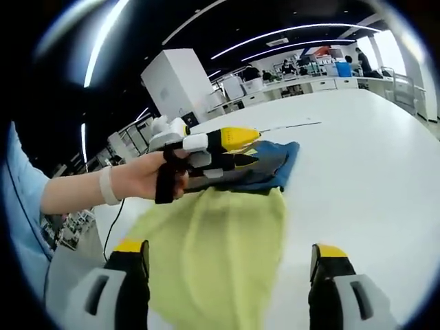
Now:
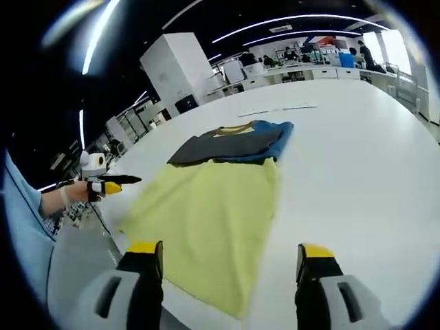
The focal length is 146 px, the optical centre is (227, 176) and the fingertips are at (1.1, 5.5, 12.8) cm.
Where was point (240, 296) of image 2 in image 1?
out of view
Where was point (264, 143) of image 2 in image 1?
[269, 169]
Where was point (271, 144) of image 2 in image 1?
[276, 171]
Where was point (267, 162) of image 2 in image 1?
[273, 193]
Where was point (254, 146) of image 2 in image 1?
[257, 173]
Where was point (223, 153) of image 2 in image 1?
[225, 180]
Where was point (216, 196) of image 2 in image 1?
[217, 233]
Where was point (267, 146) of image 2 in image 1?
[273, 173]
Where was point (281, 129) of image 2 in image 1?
[286, 152]
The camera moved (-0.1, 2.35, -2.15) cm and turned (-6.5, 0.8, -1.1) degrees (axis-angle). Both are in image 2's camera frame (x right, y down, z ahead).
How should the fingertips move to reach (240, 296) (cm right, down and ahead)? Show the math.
Same point in image 1: out of view, so can't triangulate
Estimated depth ≈ 10.4 cm
Right of the camera ≈ 1.2 cm
Down from the camera ≈ 11.6 cm
From the fingertips = (right, down, depth) − fingertips = (1.2, 11.6, 10.4) − (1.1, 5.5, 12.8) = (0.1, 6.1, -2.4) cm
Between the fingers? no
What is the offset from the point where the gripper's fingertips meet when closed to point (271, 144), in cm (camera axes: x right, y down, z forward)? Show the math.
Same point in image 1: (276, 171)
Lens distortion: too large to triangulate
Estimated depth ≈ 26.2 cm
Right of the camera ≈ 8.2 cm
Down from the camera ≈ -6.0 cm
From the fingertips = (right, down, depth) − fingertips = (8.2, -6.0, 26.2) − (1.1, 5.5, 12.8) = (7.1, -11.5, 13.4) cm
Between the fingers? no
